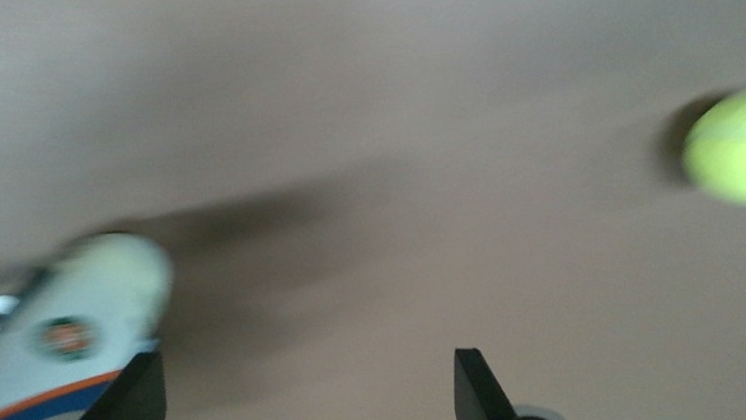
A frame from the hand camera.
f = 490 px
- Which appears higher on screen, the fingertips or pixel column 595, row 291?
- pixel column 595, row 291
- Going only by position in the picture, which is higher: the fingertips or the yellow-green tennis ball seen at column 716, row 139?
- the yellow-green tennis ball seen at column 716, row 139
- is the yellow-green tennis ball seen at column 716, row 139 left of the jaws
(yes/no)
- no
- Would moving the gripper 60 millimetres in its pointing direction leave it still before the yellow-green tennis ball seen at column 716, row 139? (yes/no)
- yes
